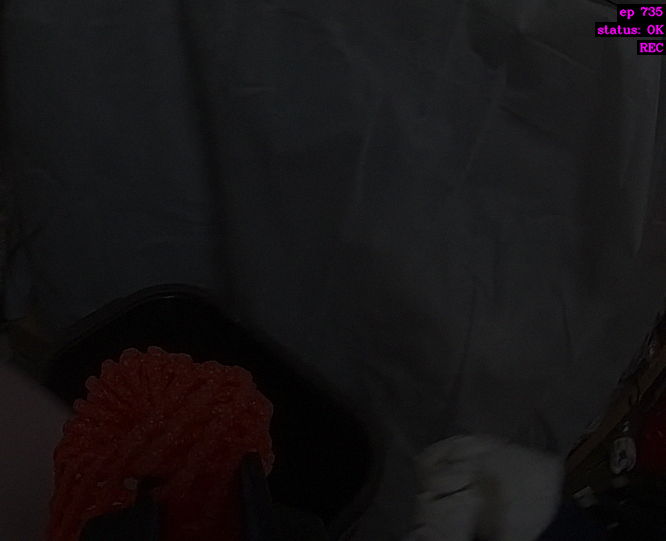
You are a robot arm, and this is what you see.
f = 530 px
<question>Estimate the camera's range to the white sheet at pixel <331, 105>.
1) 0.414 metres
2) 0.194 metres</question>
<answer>1)</answer>
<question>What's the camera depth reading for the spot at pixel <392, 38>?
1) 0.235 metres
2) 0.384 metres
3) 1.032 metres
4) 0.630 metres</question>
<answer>2)</answer>
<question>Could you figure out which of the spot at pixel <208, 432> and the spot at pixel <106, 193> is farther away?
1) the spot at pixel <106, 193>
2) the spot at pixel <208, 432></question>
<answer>1)</answer>
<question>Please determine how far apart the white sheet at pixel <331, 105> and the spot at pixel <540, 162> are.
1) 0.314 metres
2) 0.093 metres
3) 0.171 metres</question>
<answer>3)</answer>
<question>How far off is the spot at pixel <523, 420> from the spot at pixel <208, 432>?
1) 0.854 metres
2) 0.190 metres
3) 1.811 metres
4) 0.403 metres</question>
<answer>4)</answer>
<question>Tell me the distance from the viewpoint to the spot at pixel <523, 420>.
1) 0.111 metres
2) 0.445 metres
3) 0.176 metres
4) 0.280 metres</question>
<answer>2)</answer>
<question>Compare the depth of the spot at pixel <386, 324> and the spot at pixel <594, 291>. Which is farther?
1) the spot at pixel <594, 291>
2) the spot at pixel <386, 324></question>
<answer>2)</answer>
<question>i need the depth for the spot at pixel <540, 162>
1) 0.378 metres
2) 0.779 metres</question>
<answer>1)</answer>
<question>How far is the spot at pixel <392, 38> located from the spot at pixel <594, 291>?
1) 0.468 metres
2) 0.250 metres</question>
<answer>2)</answer>
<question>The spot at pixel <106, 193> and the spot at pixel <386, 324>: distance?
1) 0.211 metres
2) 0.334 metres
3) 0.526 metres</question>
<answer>2)</answer>
